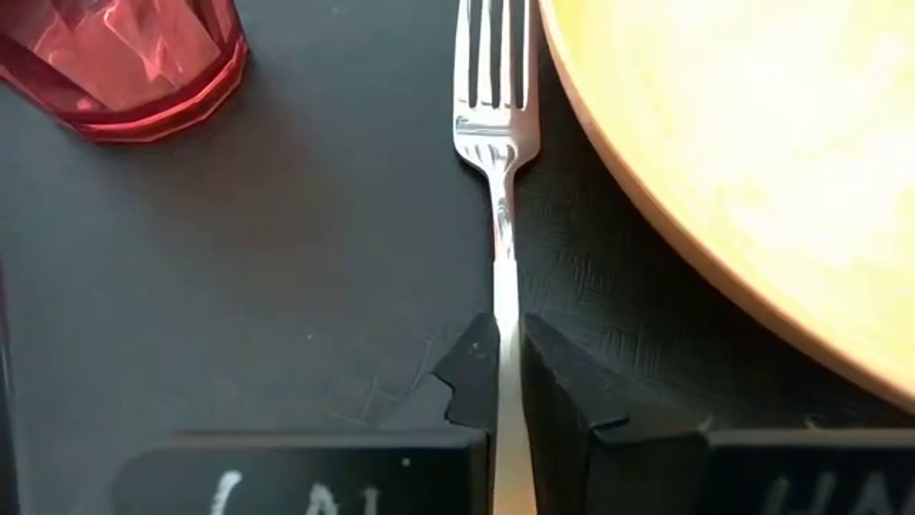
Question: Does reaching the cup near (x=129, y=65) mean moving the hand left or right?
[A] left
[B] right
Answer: [A] left

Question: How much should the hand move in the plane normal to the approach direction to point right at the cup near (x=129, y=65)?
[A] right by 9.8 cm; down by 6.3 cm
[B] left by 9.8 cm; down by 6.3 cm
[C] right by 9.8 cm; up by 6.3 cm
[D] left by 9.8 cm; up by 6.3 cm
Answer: [D] left by 9.8 cm; up by 6.3 cm

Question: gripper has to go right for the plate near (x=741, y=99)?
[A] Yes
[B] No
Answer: [A] Yes

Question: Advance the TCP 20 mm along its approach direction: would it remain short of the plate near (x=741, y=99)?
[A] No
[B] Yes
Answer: [B] Yes

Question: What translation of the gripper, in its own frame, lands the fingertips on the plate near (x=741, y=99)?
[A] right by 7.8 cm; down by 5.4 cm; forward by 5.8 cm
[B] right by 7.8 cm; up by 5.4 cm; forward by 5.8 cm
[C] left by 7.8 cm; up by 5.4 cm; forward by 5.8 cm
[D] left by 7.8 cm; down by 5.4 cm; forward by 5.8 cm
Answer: [B] right by 7.8 cm; up by 5.4 cm; forward by 5.8 cm

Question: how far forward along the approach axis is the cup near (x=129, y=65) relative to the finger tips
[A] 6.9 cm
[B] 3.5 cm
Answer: [B] 3.5 cm

